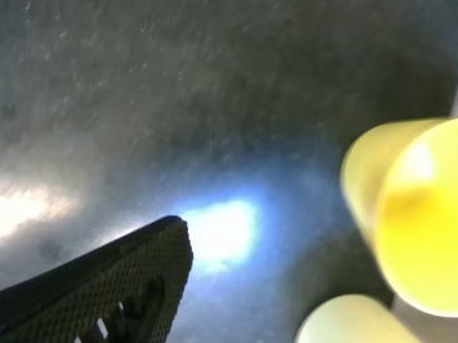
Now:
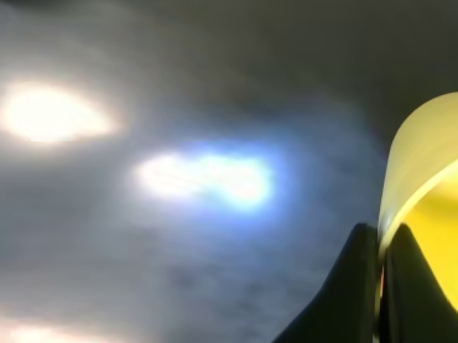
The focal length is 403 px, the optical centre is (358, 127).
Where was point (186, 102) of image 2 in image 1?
[6, 75]
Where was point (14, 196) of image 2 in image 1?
out of view
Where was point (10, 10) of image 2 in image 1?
out of view
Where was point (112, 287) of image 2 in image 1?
out of view
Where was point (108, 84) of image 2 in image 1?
out of view
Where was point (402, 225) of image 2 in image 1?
on the gripper
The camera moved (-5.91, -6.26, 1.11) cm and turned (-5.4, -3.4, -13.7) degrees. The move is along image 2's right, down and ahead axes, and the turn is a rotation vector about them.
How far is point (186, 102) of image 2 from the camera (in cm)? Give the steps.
In image 1: (6, 75)
Lens distortion: too large to triangulate
Depth by eye ≈ 16.4 cm
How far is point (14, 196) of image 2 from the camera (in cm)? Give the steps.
In image 1: out of view, so can't triangulate
Depth by eye ≈ 15.2 cm
